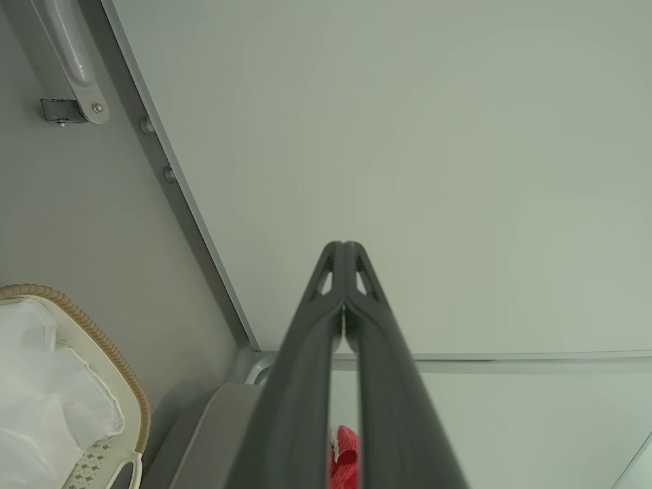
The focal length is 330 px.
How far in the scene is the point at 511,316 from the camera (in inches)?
29.98

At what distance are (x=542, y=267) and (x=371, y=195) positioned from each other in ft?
1.272

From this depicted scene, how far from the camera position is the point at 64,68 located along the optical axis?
45.3 cm

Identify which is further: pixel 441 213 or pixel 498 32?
pixel 441 213

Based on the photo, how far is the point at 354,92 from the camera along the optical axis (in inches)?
21.28

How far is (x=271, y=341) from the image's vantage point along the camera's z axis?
0.953 m

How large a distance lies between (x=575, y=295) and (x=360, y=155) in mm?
557

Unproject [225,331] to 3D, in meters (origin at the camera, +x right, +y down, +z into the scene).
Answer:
(-0.285, 0.248, 0.954)

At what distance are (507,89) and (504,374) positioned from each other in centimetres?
73.8

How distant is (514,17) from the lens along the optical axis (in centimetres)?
44.0

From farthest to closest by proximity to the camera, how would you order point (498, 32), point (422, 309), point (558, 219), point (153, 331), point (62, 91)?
1. point (422, 309)
2. point (153, 331)
3. point (558, 219)
4. point (62, 91)
5. point (498, 32)

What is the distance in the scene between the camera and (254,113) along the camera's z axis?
0.589m

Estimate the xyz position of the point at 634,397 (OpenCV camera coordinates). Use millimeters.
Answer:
(823, 411, 829)

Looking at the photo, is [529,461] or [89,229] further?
[529,461]

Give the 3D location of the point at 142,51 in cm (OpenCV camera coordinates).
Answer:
(-31.7, -33.6, 55.7)

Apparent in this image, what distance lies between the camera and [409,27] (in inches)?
18.67

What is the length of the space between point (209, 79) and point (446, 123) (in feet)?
1.366

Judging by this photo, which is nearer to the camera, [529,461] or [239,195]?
[239,195]

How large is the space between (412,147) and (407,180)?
0.207 ft

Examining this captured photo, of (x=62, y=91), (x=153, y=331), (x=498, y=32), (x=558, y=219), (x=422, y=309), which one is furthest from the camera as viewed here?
(x=422, y=309)

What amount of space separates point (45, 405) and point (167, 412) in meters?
0.325

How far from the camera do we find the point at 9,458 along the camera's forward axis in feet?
1.216

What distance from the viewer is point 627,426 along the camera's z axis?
90.2 centimetres
